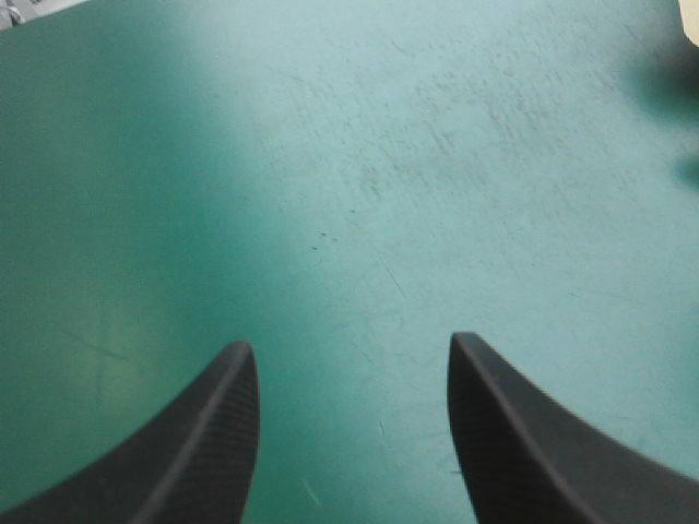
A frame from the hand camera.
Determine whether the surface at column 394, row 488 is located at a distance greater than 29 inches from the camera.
nope

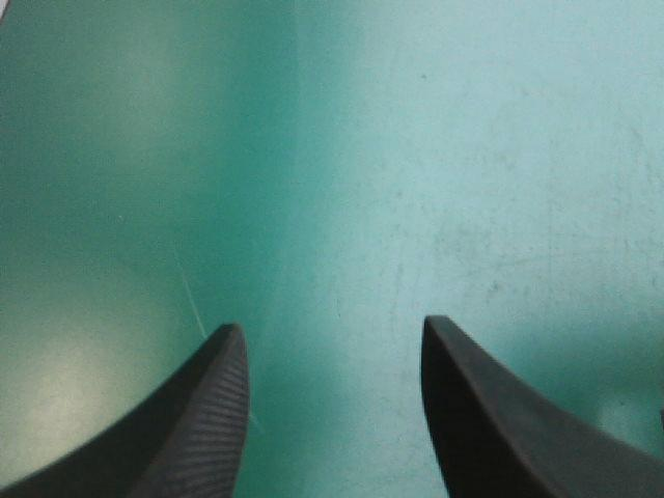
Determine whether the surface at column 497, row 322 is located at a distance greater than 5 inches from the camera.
yep

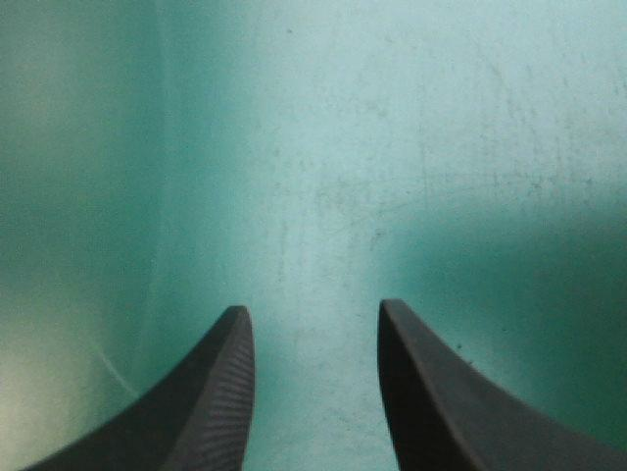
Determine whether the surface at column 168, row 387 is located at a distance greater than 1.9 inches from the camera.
yep

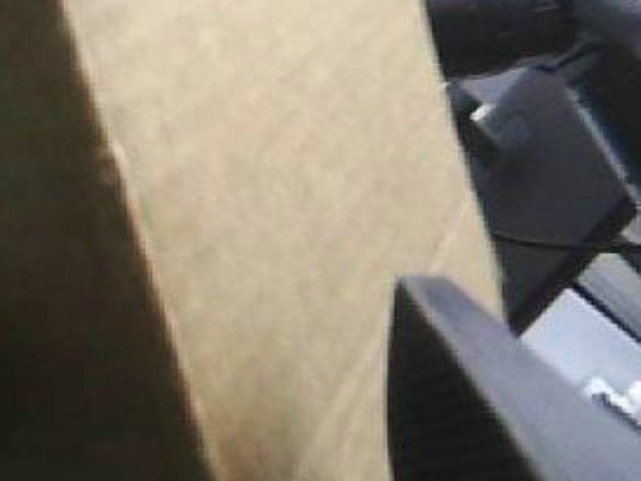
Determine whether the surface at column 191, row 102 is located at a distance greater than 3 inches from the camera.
yep

